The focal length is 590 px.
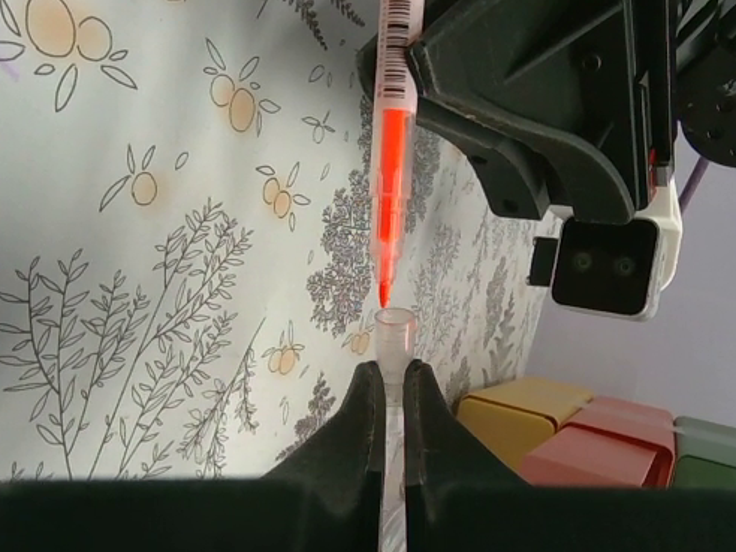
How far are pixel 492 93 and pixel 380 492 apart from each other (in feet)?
0.38

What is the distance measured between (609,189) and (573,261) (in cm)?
5.9

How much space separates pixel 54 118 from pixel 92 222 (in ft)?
0.08

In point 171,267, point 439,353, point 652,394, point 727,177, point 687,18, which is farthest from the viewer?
point 727,177

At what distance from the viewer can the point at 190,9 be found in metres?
0.16

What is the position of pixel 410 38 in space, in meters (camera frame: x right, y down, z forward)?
(0.010, -0.052, 0.131)

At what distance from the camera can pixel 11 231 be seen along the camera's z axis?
0.13m

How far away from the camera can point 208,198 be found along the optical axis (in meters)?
0.18

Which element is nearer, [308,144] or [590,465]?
[308,144]

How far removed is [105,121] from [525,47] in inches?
4.36

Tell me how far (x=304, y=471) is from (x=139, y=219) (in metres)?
0.10

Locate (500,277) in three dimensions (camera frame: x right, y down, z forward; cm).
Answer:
(10.8, 0.1, 47.1)

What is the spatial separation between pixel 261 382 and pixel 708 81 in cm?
21.8

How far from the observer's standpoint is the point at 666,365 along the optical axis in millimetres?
590

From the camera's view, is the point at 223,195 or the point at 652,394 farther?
the point at 652,394

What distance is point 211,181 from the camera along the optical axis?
17.8cm

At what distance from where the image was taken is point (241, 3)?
0.17 m

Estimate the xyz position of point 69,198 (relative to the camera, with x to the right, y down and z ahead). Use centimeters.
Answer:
(-6.9, -1.8, 14.0)

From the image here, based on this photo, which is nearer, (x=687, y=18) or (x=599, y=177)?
(x=599, y=177)

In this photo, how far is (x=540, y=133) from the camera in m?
0.17

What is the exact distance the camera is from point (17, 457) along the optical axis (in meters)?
0.14

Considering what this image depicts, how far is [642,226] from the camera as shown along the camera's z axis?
0.24m

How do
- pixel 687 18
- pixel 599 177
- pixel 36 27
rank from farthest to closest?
pixel 687 18, pixel 599 177, pixel 36 27
